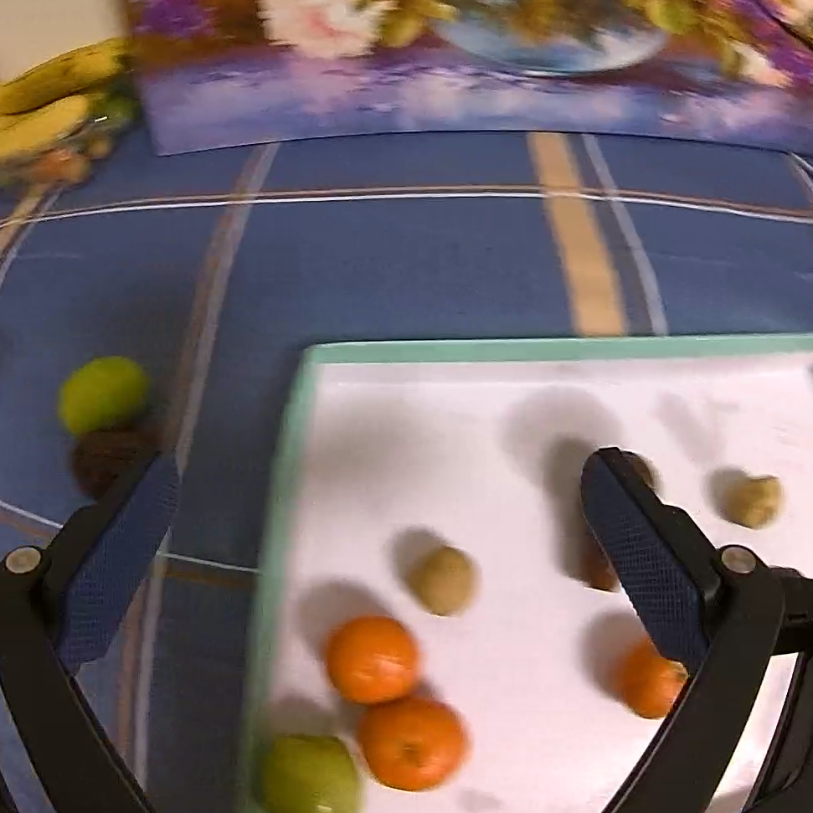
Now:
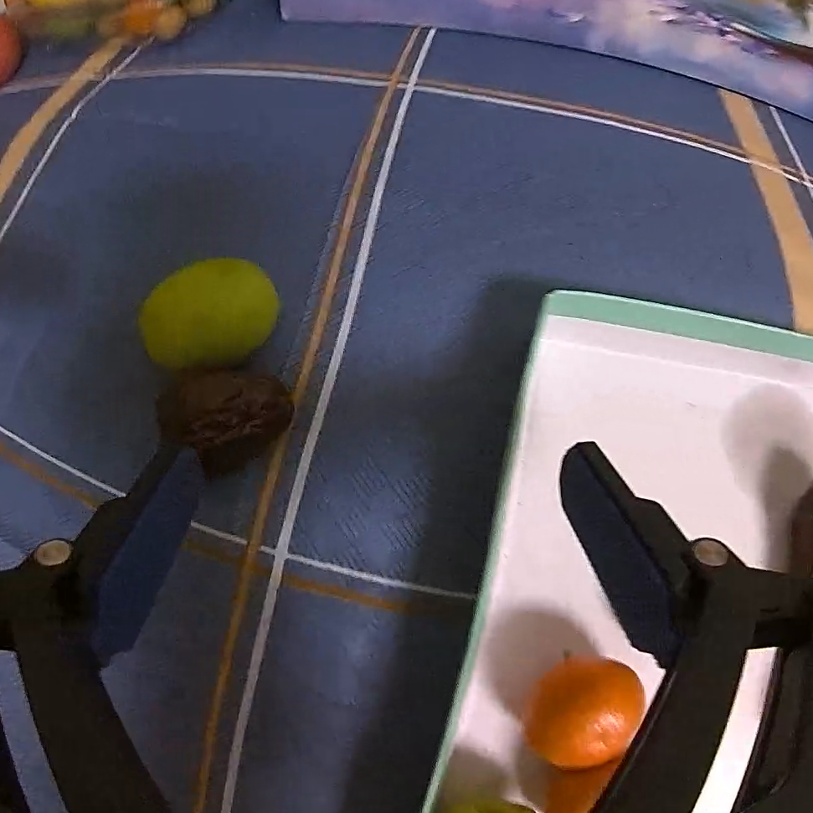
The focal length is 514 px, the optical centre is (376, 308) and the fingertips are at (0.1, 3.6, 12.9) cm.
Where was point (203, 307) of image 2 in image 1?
[96, 390]
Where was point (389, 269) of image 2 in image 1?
[233, 345]
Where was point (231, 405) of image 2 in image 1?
[118, 456]
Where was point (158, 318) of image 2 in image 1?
[67, 400]
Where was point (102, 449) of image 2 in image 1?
[43, 496]
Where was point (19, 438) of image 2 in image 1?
out of view
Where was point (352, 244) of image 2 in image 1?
[203, 332]
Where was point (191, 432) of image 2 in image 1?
[92, 477]
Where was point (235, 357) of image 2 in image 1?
[122, 422]
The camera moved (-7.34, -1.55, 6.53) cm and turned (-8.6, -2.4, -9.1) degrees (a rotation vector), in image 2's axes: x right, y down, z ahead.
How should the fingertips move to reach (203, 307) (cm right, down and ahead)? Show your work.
In image 1: (96, 390)
Lens distortion: too large to triangulate
Depth ≈ 16.0 cm
Right of the camera ≈ -5.6 cm
Down from the camera ≈ 0.0 cm
Offset = (right, down, depth) − fingertips = (-5.6, 0.0, 16.0) − (0.1, 3.6, 12.9) = (-5.7, -3.6, 3.1) cm
Between the fingers? no
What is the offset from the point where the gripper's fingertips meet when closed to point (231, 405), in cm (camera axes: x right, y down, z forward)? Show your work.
In image 1: (118, 456)
Lens distortion: too large to triangulate
Depth ≈ 15.0 cm
Right of the camera ≈ -4.4 cm
Down from the camera ≈ 3.0 cm
Offset = (right, down, depth) − fingertips = (-4.4, 3.0, 15.0) − (0.1, 3.6, 12.9) = (-4.5, -0.6, 2.1) cm
Between the fingers? no
